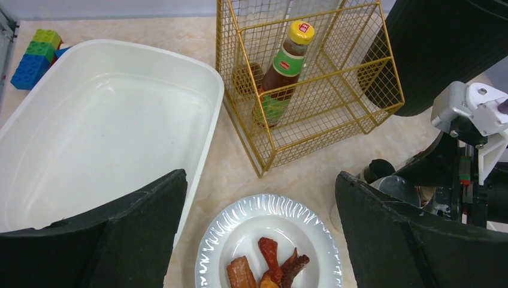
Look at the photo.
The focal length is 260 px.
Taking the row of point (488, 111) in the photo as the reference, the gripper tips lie below it.
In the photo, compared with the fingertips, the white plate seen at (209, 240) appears lower.
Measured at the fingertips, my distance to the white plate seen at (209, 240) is 25.4 cm.
